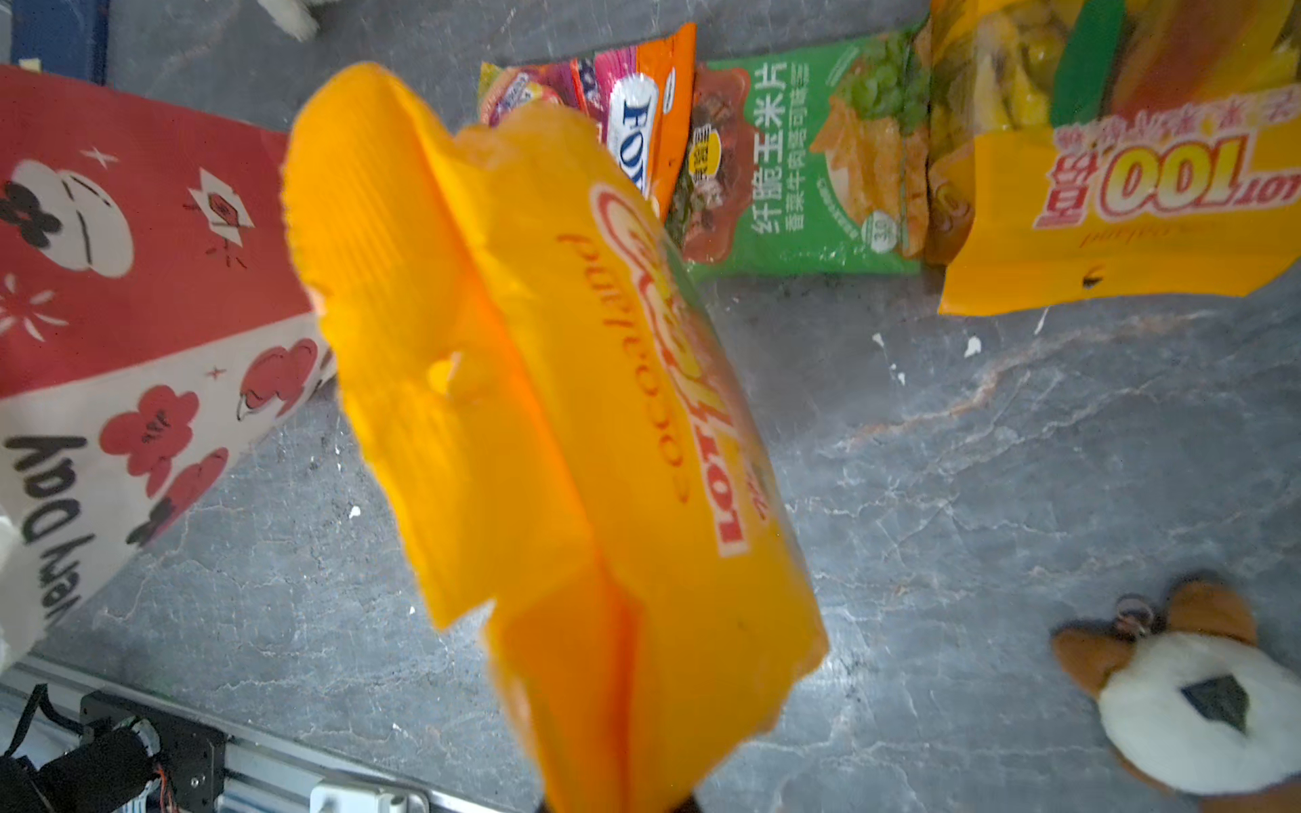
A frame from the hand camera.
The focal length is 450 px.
**Question:** Would light from a torch held at the green packet at x=801, y=181 have to travel right or left across the picture to reach the yellow pack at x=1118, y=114?
**Answer:** right

**Question:** If this photo were rotated 90 degrees clockwise, would the yellow pack end up nearer the top or bottom?
**Answer:** bottom

